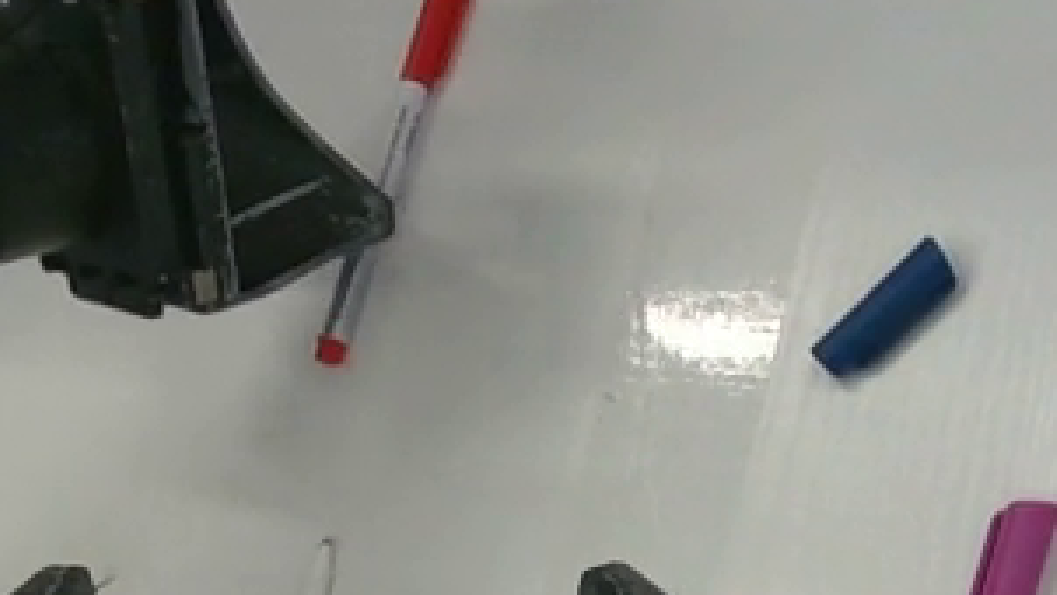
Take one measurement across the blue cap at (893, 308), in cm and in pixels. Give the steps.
Actual size ≈ 4.0 cm
Opposite edges: (831, 368), (947, 257)
Apparent size = sqrt((947 - 831)^2 + (368 - 257)^2) = 161 px
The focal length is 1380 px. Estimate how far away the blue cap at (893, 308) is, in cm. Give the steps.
Depth = focal length * actual size / apparent size = 1380 * 4.0 / 161 = 34.3 cm
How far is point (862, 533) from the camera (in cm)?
34.8
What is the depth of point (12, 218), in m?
0.34
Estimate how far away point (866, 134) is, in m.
0.38
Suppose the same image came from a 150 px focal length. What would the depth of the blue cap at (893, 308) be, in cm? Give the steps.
Depth = focal length * actual size / apparent size = 150 * 4.0 / 161 = 3.7 cm
